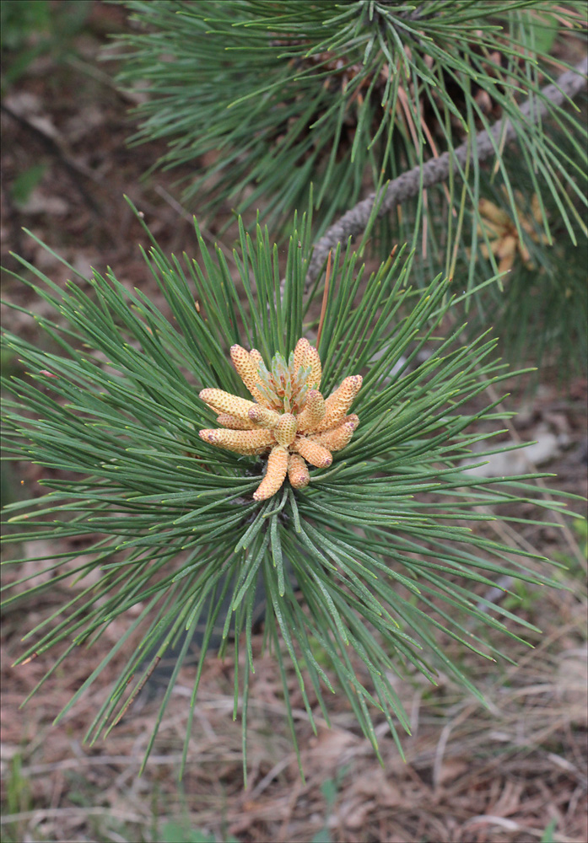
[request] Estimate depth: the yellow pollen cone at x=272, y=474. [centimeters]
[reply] 35.2 cm
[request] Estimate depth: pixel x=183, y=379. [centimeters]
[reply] 37.9 cm
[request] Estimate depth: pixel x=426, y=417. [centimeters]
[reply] 34.3 cm
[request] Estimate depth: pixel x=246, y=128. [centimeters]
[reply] 51.3 cm
